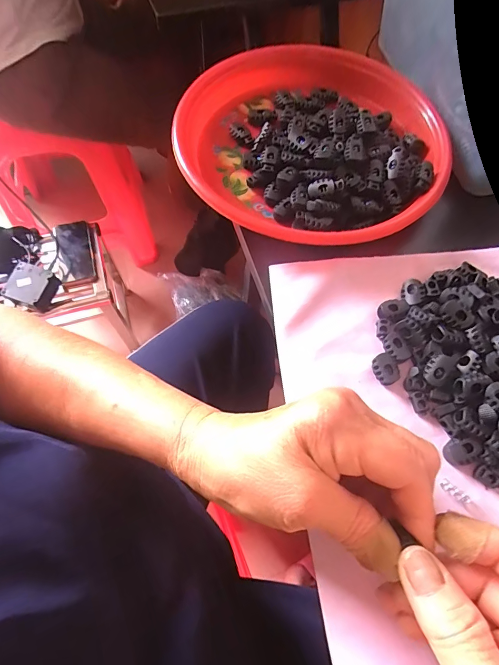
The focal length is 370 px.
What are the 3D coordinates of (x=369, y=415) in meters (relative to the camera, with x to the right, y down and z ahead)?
(0.059, 0.041, 0.184)

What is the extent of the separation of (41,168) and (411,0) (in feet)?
3.83

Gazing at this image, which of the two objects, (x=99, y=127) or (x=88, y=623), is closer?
(x=88, y=623)

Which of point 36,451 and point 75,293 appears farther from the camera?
point 75,293

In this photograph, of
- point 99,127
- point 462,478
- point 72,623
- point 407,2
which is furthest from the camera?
point 99,127

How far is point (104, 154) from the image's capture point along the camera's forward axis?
0.86 meters

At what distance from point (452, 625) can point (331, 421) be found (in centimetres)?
9.1

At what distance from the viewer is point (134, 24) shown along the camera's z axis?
68.5cm

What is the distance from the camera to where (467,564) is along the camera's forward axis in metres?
0.18

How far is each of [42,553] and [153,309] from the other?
968mm

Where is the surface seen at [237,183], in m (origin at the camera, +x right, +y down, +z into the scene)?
(-0.011, -0.132, 0.334)

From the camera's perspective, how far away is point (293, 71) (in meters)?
0.38

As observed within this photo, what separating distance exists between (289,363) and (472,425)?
123 millimetres

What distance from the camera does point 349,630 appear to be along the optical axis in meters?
0.21

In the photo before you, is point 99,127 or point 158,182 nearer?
point 99,127

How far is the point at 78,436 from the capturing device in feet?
0.79

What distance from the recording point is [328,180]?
11.93 inches

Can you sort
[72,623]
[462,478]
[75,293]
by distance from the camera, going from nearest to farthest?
1. [72,623]
2. [462,478]
3. [75,293]

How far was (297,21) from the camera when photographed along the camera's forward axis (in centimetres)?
57.8

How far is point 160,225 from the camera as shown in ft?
4.08

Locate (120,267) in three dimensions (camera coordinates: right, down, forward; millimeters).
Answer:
(-391, -197, 1139)

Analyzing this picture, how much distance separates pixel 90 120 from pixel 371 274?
83.4cm

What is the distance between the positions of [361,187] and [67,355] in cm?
25.8
